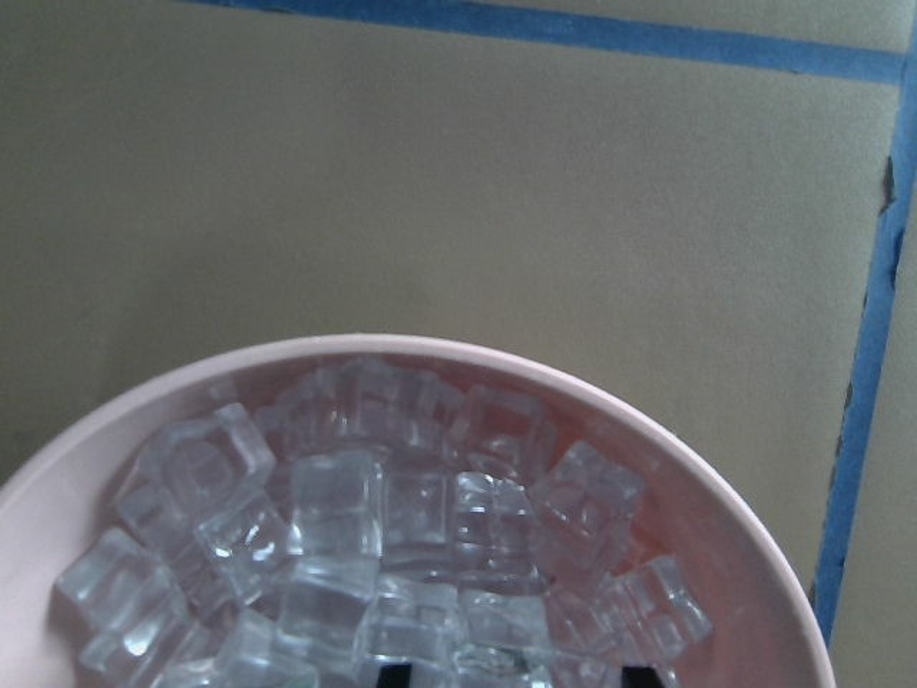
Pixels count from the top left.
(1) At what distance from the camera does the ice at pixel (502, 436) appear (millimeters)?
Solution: around 180 millimeters
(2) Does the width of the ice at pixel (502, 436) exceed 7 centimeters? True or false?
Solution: false
